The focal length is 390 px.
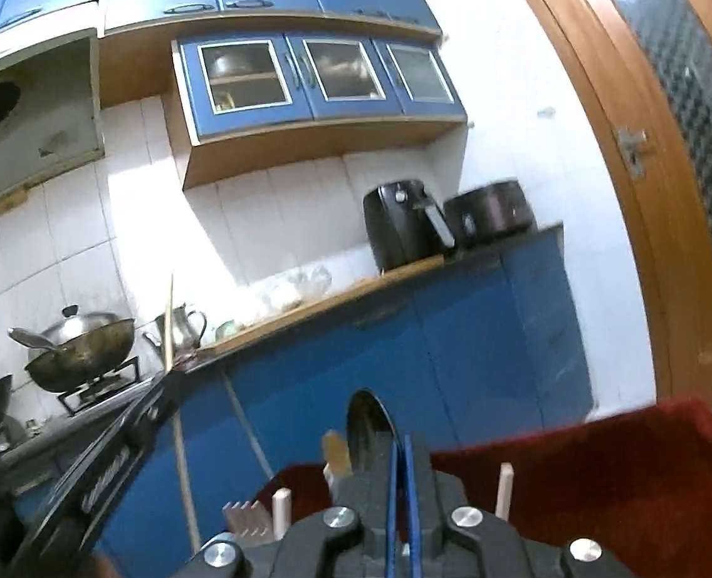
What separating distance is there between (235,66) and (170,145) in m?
0.363

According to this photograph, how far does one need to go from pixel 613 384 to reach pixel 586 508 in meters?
1.323

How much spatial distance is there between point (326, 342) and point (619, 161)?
3.597 feet

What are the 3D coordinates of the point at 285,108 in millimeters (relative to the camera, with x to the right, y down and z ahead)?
(-215, -535, 1036)

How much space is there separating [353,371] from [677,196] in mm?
1124

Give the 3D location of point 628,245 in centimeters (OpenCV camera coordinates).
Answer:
(92.1, -18.5, 107.5)

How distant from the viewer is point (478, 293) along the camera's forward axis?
1.027 m

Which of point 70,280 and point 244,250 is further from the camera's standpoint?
point 244,250

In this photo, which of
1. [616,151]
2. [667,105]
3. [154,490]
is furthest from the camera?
[616,151]

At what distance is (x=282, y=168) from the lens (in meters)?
1.348

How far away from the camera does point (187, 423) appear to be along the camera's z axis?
0.618 metres

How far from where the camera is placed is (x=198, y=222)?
1.172 metres

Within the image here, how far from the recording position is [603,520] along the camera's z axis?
203 millimetres

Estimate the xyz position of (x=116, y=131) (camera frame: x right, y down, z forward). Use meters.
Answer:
(-0.831, -0.569, 1.063)

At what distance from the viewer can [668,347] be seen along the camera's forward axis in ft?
3.302

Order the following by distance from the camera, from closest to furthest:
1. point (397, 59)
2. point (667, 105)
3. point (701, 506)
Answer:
point (701, 506) < point (667, 105) < point (397, 59)

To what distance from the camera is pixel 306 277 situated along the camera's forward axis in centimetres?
106.4

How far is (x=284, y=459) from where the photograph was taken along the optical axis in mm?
695

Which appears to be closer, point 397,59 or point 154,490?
point 154,490

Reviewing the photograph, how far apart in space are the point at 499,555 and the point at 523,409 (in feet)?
3.845

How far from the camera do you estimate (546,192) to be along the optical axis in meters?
1.292

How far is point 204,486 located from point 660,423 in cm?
71.4

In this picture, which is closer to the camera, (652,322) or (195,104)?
(195,104)
